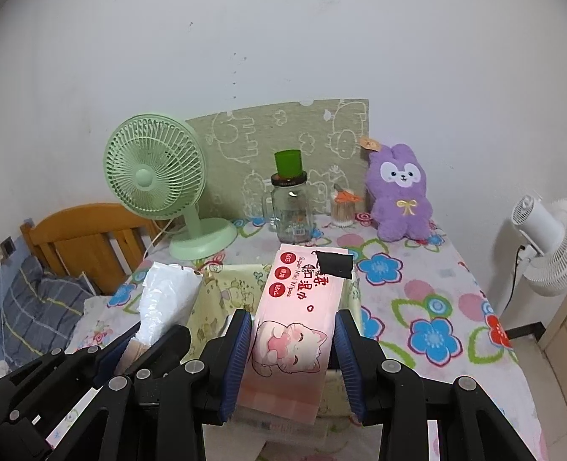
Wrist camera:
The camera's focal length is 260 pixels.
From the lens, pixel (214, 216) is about 702mm away.
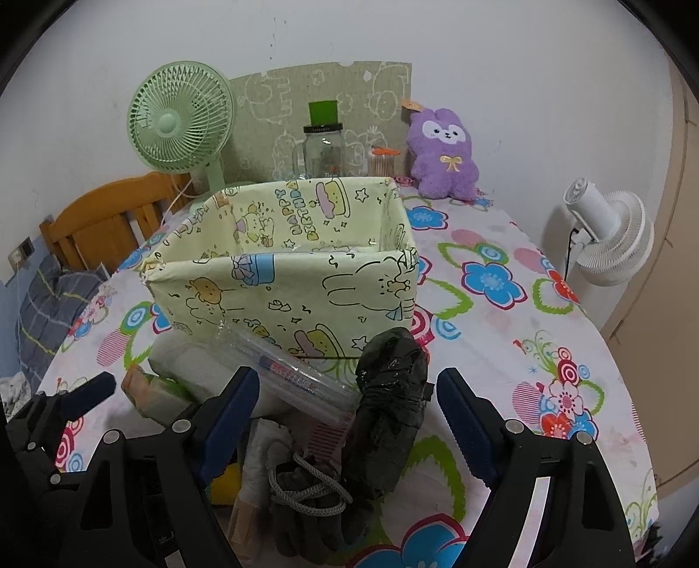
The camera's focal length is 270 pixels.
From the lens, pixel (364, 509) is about 106mm away.
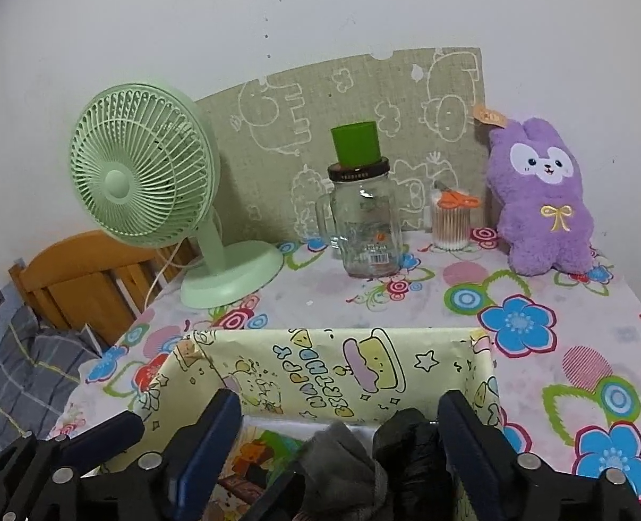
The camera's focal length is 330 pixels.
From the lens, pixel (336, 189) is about 369mm away.
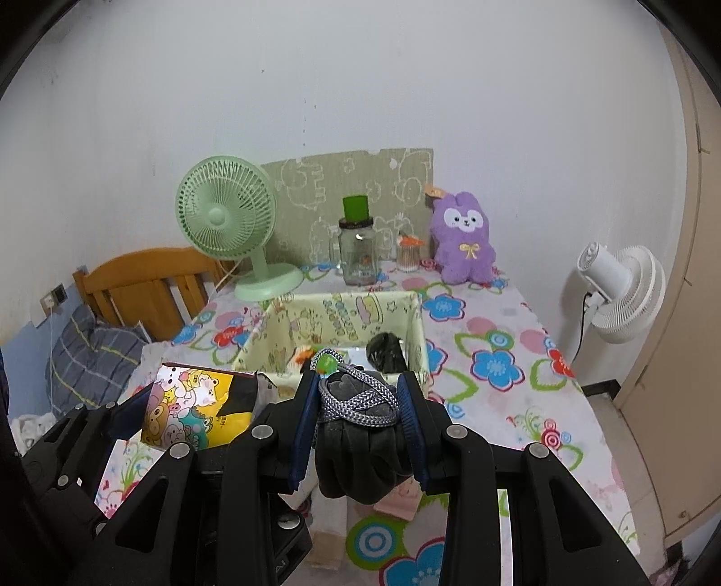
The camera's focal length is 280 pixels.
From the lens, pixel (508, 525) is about 170mm away.
